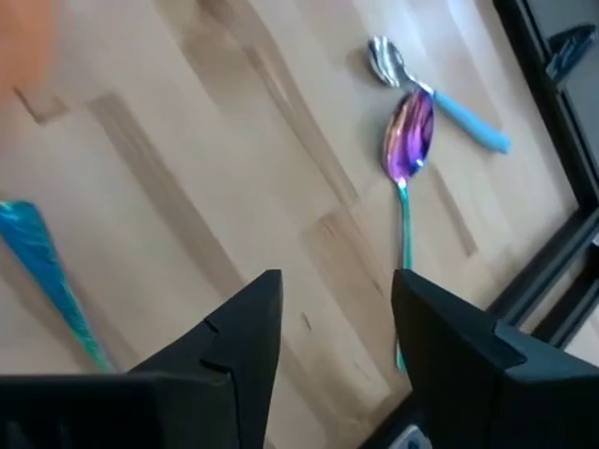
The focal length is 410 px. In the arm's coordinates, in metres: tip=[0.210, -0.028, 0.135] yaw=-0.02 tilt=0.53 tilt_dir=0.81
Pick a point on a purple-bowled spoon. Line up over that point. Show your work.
Purple-bowled spoon: pixel (407, 137)
Where the gripper would land: (235, 256)
Gap right in the image ≈ 0.121 m
Gap up in the image ≈ 0.084 m
Image right, in the arm's axes = (cos(yaw), sin(yaw)) = (cos(-0.02), sin(-0.02)) = (1.000, -0.020)
Image up, in the arm's axes = (-sin(yaw), cos(yaw)) = (0.020, 1.000)
Move = gap right × image right + gap up × image up = 0.121 × (1.000, -0.020) + 0.084 × (0.020, 1.000) = (0.123, 0.082) m
Goal = tip + move = (0.210, -0.028) + (0.123, 0.082) = (0.333, 0.054) m
Distance to move = √(0.123² + 0.082²) = 0.148 m
Already lined up (within 0.02 m)? 0.148 ≥ 0.02, so no
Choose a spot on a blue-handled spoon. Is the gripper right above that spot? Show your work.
Blue-handled spoon: pixel (439, 97)
Where the gripper would land: (235, 256)
Gap right in the image ≈ 0.160 m
Gap up in the image ≈ 0.122 m
Image right, in the arm's axes = (cos(yaw), sin(yaw)) = (cos(-0.02), sin(-0.02)) = (1.000, -0.020)
Image up, in the arm's axes = (-sin(yaw), cos(yaw)) = (0.020, 1.000)
Move = gap right × image right + gap up × image up = 0.160 × (1.000, -0.020) + 0.122 × (0.020, 1.000) = (0.162, 0.119) m
Goal = tip + move = (0.210, -0.028) + (0.162, 0.119) = (0.372, 0.091) m
Distance to move = √(0.162² + 0.119²) = 0.201 m
Lined up (within 0.02 m)? 0.201 ≥ 0.02, so no
